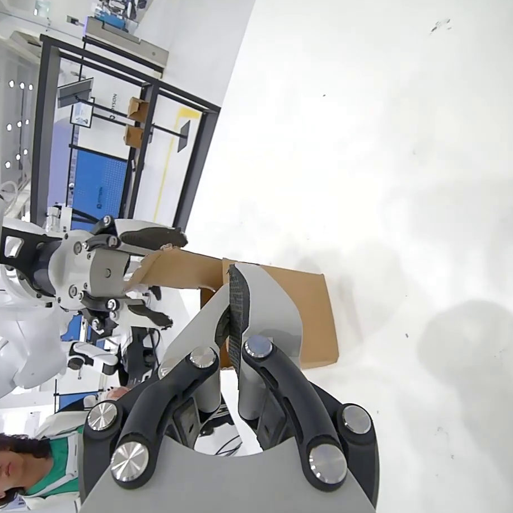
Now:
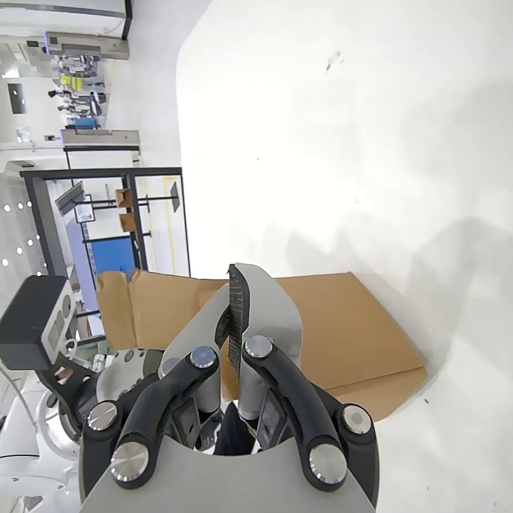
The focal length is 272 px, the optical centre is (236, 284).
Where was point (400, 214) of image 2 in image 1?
[449, 173]
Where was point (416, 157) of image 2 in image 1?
[483, 127]
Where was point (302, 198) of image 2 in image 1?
[356, 143]
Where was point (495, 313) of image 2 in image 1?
[501, 265]
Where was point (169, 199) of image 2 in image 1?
[177, 136]
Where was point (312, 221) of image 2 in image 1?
[358, 166]
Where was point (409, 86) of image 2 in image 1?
[499, 69]
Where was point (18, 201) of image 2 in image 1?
[10, 77]
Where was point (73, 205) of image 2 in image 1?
[73, 100]
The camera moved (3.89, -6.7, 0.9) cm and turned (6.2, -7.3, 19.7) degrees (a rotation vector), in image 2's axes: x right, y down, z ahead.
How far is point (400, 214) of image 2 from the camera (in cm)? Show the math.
Same point in image 1: (449, 173)
Lens distortion: too large to triangulate
Depth ≈ 15.6 cm
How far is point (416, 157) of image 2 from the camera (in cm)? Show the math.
Same point in image 1: (483, 127)
Lens distortion: too large to triangulate
Depth ≈ 14.0 cm
